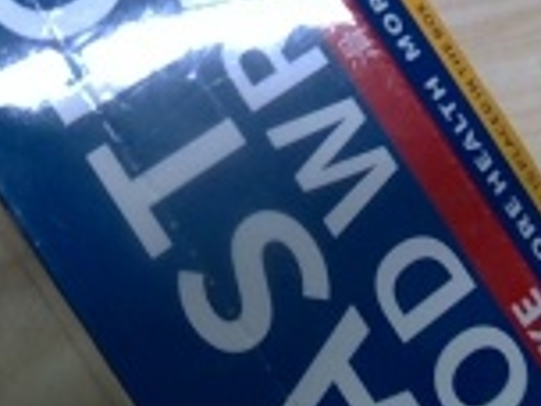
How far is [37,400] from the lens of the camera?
4.54 inches

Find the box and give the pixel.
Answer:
[261,147]

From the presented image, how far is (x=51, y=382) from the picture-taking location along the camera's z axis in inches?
4.58

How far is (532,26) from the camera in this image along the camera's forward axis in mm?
154

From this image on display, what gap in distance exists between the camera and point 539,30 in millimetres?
155

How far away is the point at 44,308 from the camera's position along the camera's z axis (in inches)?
4.60

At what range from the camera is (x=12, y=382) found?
0.114 m

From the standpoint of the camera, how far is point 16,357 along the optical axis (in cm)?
11.5
